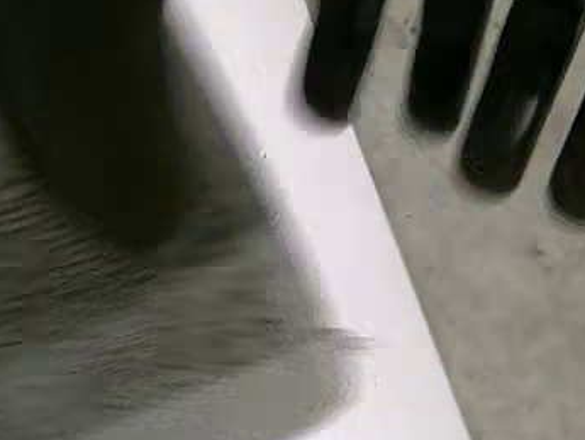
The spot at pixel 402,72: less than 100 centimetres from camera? Yep.
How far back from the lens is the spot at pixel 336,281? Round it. 45 centimetres.
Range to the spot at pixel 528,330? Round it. 52 centimetres.
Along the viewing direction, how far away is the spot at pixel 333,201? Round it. 48 centimetres.
